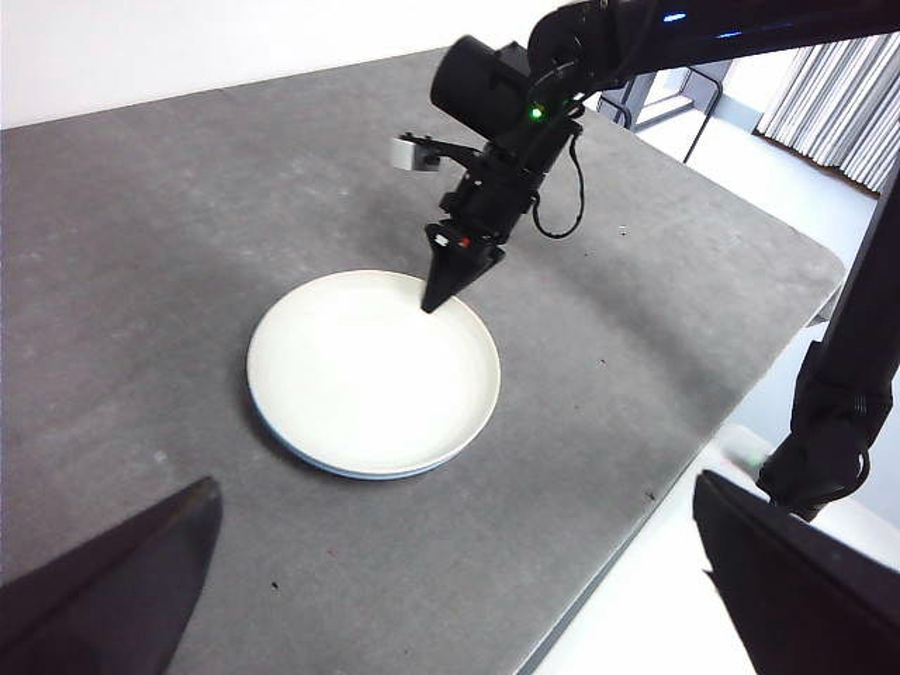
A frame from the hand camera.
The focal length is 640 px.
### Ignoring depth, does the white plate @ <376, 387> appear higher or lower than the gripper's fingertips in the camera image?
Higher

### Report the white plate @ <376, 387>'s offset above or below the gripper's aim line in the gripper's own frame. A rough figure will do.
Down: 0.16 meters

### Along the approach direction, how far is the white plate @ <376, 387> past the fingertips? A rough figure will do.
0.40 meters

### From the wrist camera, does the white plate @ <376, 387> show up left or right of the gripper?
Left

